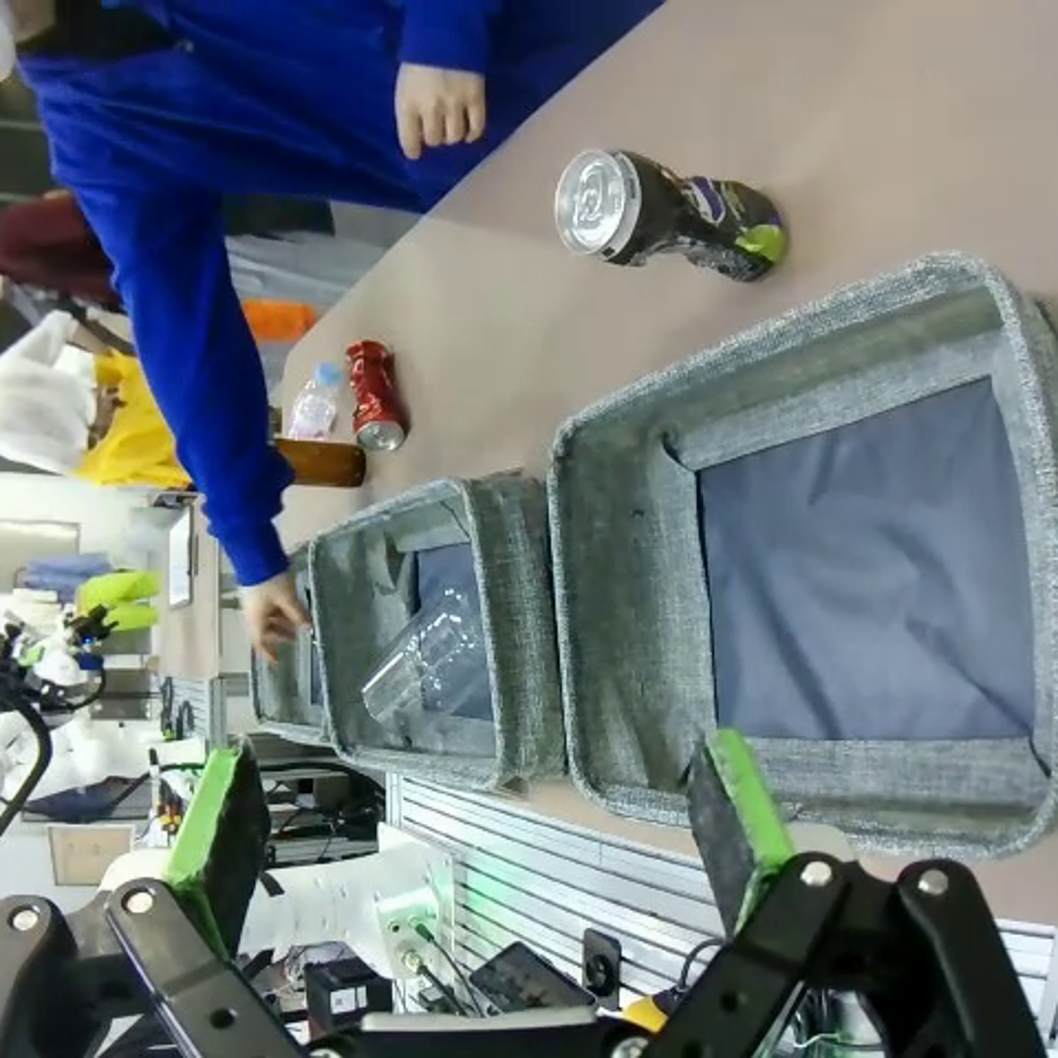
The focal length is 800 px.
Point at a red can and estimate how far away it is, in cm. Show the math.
Location: (378, 397)
Endpoints: (373, 339), (383, 451)
Apparent span = √((383 - 373)² + (451 - 339)²) = 112 px
Physical span ≈ 12.8 cm
Depth = focal length × physical span / apparent span = 800 × 12.8 / 112 = 91.4 cm
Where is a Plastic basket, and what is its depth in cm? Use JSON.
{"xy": [521, 620], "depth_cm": 52.9}
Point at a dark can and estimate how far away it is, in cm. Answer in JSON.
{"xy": [653, 214], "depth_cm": 35.7}
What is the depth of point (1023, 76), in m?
0.262
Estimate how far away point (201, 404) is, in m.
0.738
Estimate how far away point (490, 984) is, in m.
0.720
